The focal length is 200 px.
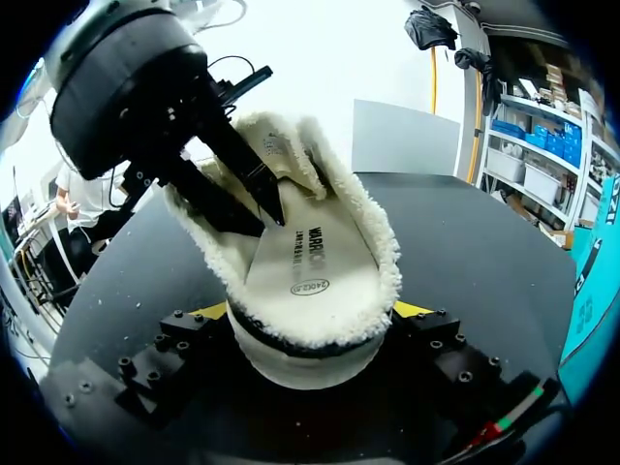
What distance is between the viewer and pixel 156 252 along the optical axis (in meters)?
0.16

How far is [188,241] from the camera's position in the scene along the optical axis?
0.17 m

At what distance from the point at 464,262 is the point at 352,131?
285 mm

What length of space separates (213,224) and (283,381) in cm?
10.7

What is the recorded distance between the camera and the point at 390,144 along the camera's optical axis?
1.151ft

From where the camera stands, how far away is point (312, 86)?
1.20 m

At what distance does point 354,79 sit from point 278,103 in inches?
23.59

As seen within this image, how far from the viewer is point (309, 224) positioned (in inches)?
5.56

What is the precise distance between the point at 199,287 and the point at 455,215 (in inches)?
11.66

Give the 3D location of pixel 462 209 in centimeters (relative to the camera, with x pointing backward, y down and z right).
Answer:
(-24.1, -3.2, 22.1)

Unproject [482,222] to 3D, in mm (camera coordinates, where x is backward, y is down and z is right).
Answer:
(-210, -12, 235)

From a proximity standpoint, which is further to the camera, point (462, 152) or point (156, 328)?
point (462, 152)

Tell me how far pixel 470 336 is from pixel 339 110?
1.57 meters

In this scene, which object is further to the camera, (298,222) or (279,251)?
(298,222)

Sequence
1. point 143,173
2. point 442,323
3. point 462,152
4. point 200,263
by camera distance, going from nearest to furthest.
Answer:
point 442,323, point 143,173, point 200,263, point 462,152

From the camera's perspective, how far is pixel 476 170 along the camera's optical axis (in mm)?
1526

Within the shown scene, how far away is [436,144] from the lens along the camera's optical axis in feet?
1.19

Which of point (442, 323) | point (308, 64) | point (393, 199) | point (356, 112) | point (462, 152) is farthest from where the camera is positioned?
point (462, 152)

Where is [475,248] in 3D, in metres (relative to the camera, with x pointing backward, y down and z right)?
(-0.161, 0.018, 0.168)

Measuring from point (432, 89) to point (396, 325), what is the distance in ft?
5.55

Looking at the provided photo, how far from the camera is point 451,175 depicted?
41.8 centimetres

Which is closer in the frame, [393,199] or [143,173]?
[143,173]

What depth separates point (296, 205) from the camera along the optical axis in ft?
0.50
